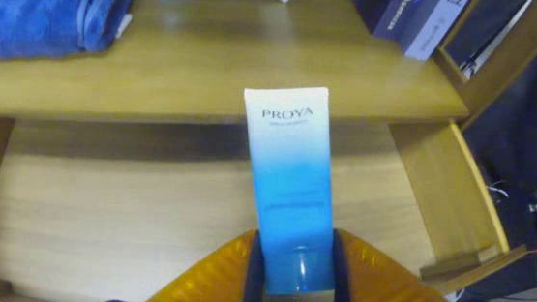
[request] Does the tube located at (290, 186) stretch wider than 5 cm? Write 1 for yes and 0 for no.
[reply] 0
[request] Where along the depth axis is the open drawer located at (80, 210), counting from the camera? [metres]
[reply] 0.24 m
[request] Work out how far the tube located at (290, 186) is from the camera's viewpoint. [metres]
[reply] 0.14 m
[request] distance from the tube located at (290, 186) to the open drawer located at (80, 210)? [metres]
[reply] 0.25 m
